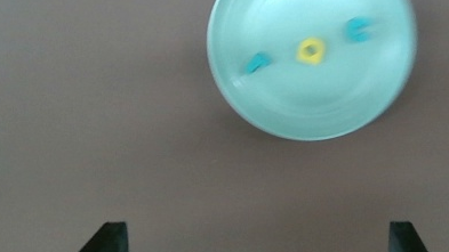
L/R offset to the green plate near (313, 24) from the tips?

My estimate is 1.4 inches to the right.

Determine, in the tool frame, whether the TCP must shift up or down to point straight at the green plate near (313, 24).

It's up in the gripper's frame.

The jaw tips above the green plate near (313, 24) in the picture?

No.

